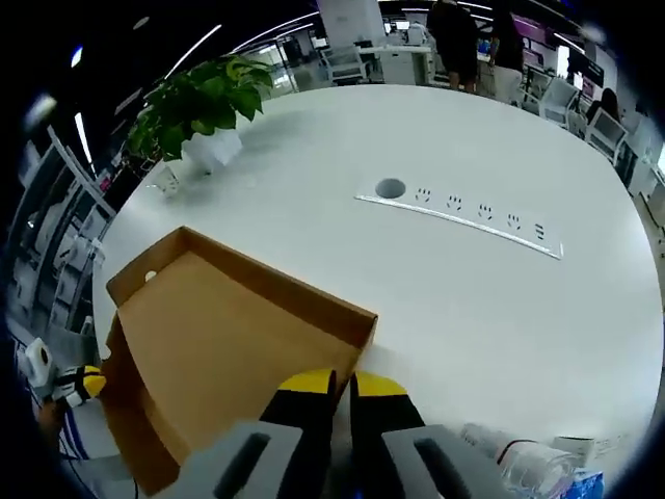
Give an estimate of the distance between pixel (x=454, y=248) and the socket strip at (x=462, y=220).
Measured in 3D, the distance from pixel (x=454, y=248) to the socket strip at (x=462, y=220) is 4.5 cm.
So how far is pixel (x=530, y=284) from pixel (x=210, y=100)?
Pixel (x=210, y=100) lies at a distance from pixel (x=530, y=284) of about 60.7 cm.
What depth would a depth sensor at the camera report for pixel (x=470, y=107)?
The distance between the lens and pixel (x=470, y=107) is 39.7 cm.
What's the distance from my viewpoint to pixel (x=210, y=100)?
The estimated depth of pixel (x=210, y=100) from the camera is 28.9 cm.
